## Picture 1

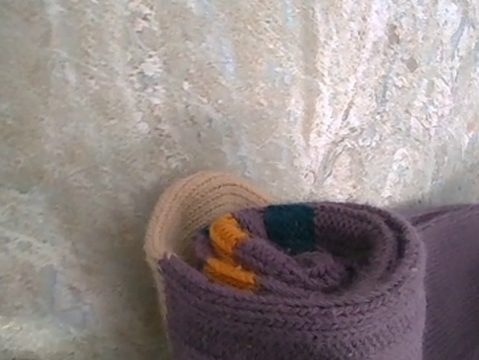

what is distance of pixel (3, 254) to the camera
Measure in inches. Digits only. 3.4
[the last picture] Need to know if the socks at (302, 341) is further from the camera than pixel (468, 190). No.
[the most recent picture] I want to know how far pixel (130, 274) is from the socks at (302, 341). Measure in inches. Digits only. 1.5
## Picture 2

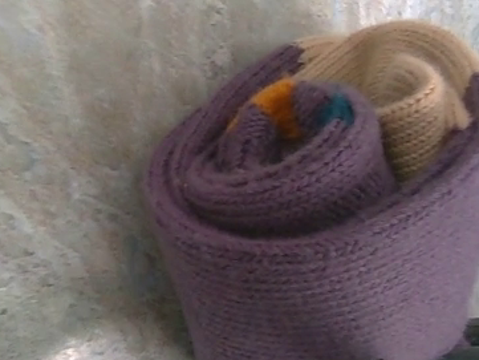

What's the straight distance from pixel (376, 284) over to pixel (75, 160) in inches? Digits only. 2.3
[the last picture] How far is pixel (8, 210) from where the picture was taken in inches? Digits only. 3.4
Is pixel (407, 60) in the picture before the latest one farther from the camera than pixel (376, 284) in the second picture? Yes.
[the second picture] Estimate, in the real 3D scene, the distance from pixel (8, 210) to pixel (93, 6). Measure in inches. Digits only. 1.6
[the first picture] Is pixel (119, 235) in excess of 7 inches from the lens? No.
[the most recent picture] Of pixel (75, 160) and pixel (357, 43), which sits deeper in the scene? pixel (357, 43)
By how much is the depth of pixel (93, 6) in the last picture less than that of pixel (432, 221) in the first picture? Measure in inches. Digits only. 2.9
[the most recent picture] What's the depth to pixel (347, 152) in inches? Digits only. 3.4
